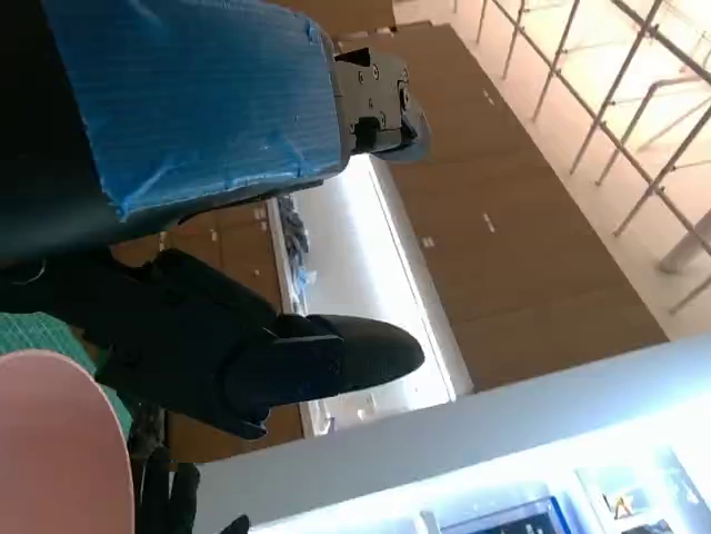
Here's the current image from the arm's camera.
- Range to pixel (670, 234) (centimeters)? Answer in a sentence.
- In camera coordinates, pixel (670, 234) has a depth of 228.4 centimeters.
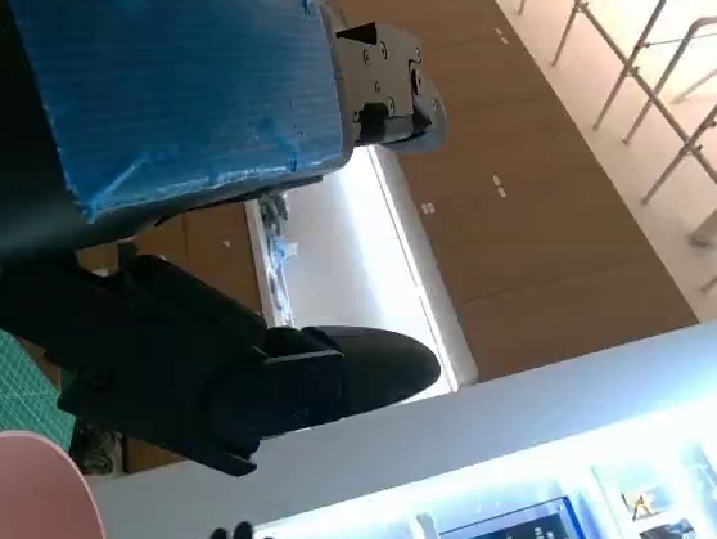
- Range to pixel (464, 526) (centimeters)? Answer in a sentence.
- In camera coordinates, pixel (464, 526) has a depth of 100.8 centimeters.
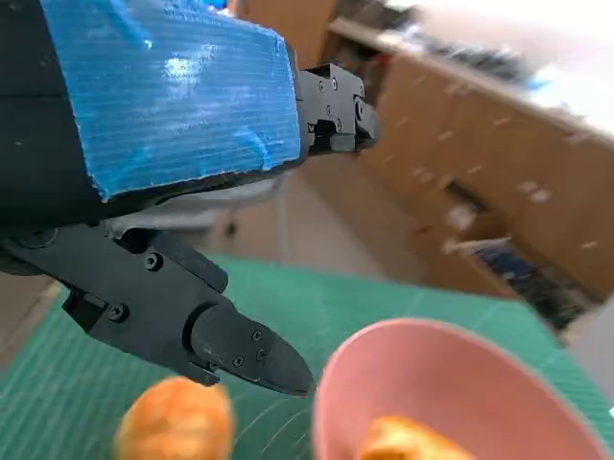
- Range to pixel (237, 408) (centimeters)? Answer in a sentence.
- In camera coordinates, pixel (237, 408) has a depth of 30.0 centimeters.
